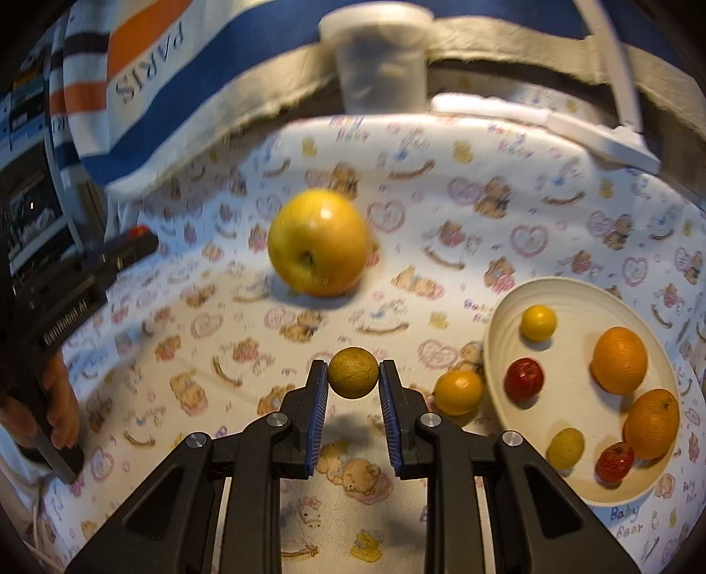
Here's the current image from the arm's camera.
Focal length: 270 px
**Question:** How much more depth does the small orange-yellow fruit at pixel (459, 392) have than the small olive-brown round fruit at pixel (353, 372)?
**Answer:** Looks like 0.027 m.

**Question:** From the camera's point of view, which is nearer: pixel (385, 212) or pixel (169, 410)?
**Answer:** I'd say pixel (169, 410).

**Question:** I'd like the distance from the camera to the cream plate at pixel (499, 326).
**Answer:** Roughly 0.173 m from the viewpoint.

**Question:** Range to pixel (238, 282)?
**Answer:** I'd say 0.272 m.

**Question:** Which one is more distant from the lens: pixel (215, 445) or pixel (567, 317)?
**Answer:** Pixel (567, 317) is more distant.

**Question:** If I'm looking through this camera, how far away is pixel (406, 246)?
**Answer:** It's 0.247 m away.

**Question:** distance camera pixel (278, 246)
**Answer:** About 0.206 m.

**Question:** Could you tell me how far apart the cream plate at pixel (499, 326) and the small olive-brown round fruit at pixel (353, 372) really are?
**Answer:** ~0.124 m

